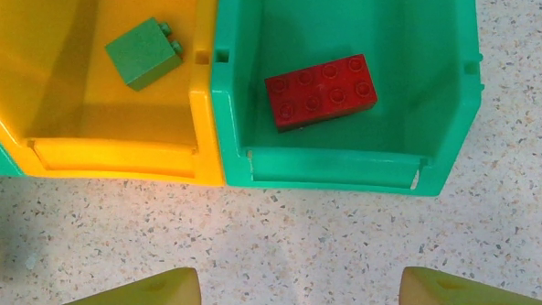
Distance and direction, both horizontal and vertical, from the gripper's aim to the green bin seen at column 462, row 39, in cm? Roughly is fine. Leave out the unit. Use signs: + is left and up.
[-7, 5]
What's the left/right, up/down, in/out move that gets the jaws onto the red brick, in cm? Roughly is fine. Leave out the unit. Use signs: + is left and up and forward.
[-2, 1, 14]
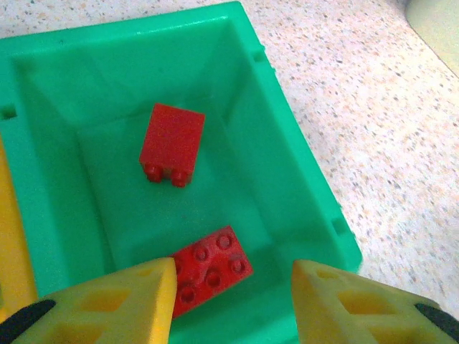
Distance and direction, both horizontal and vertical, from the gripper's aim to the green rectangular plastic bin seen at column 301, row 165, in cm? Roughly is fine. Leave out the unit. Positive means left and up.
[-3, 2]
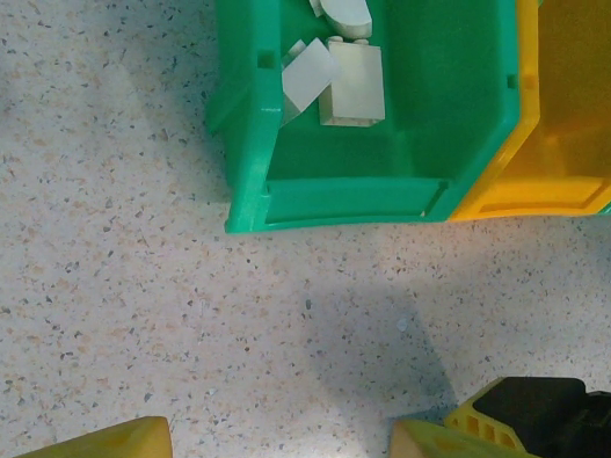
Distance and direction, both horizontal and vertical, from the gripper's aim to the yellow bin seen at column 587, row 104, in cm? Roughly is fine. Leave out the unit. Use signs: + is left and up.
[-19, 4]
